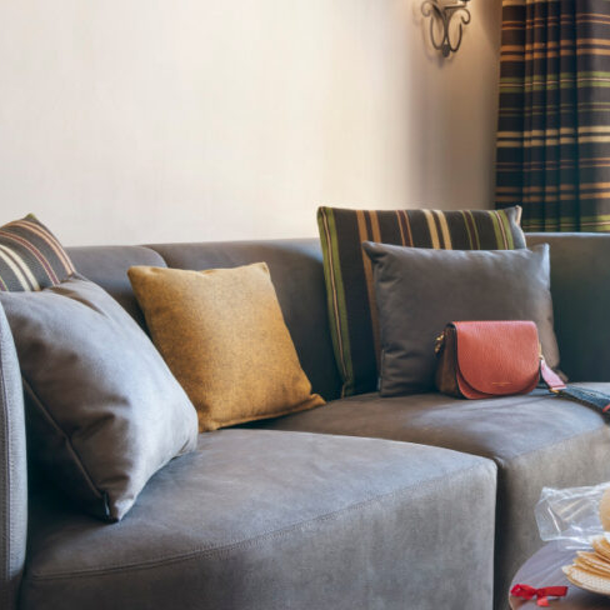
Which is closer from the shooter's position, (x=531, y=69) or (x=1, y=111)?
(x=1, y=111)

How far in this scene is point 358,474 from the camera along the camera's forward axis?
7.16 feet

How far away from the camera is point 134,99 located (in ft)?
10.3

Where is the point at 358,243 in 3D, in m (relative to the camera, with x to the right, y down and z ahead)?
(0.14, -0.16, 3.21)

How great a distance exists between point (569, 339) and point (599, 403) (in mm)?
501

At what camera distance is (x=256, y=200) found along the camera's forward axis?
3552 mm

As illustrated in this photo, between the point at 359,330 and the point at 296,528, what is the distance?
1.25 metres

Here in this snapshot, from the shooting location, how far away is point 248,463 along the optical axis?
7.25 ft

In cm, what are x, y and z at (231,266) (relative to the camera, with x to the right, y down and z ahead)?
(-17, -9, 299)

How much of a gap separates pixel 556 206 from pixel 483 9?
80cm

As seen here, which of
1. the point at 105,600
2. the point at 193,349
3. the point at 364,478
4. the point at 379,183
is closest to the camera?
the point at 105,600

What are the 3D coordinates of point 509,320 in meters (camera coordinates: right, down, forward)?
(0.51, 0.04, 3.11)

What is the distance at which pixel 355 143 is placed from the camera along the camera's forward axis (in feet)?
12.9

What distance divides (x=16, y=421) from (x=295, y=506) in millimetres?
476

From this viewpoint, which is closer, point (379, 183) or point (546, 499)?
point (546, 499)

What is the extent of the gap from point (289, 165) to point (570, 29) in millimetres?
1301

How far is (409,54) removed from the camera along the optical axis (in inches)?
164

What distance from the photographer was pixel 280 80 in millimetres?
3605

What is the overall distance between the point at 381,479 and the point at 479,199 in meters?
2.55

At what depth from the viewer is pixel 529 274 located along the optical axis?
3.25 m

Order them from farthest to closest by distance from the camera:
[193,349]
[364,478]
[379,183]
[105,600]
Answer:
[379,183]
[193,349]
[364,478]
[105,600]

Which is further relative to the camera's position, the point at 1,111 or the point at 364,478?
the point at 1,111

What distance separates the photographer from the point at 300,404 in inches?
114
